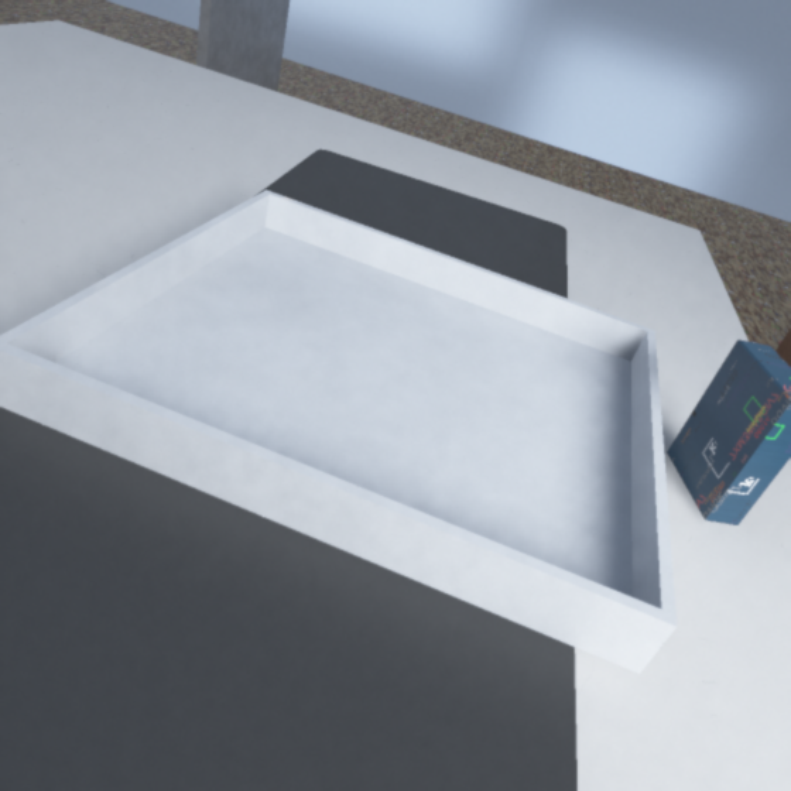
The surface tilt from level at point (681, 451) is 90°.
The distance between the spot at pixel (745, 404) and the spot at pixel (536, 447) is 88 millimeters.
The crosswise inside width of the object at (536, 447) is 208 millimeters.
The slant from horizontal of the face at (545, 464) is 0°.
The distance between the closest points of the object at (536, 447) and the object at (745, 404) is 15 millimeters.
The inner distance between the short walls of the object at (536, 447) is 235 millimeters.
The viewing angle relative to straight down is 56°.
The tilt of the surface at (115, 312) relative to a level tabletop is 89°.
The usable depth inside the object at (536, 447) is 21 millimeters.
